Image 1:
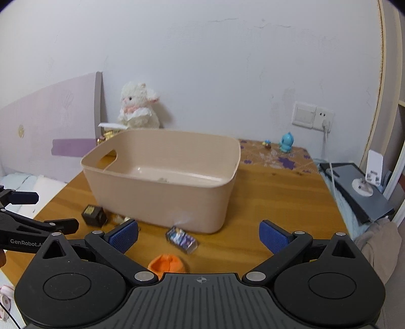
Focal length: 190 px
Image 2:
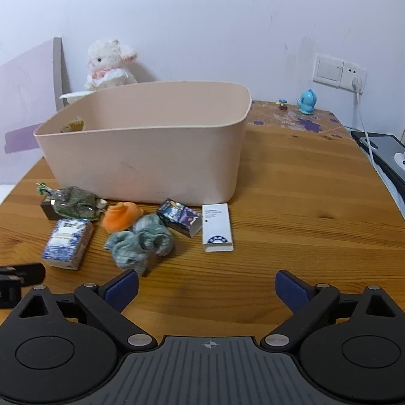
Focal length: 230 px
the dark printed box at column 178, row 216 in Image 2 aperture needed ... 3.0 centimeters
